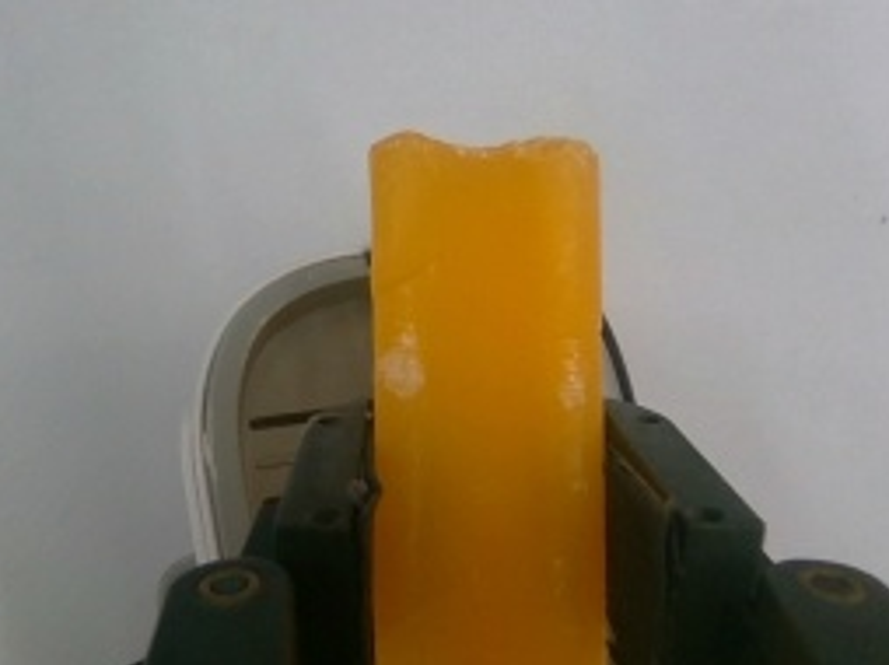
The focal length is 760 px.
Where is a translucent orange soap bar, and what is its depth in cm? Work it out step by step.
Pixel: (488, 432)
Edge pixels: (381, 488), (598, 485)
Size in the image = √((598 - 381)² + (488 - 485)²) = 217 px
Real size ≈ 2.6 cm
Depth = focal length × real size / size in the image = 760 × 2.6 / 217 = 9.1 cm
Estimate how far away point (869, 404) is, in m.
0.210
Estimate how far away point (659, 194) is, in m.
0.214
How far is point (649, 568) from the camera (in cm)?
8.1
